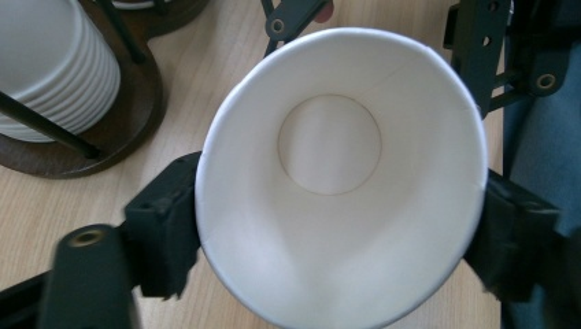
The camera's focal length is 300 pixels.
(1) depth check: the surface at (93,132) vs the surface at (21,114), which is farther
Solution: surface at (93,132)
(2) If I'm looking through this camera, how far away is the surface at (393,287)? In m, please.
Solution: 0.079
(3) Where along the depth axis is the surface at (404,34), counting from the camera? In m, please.
Solution: 0.228
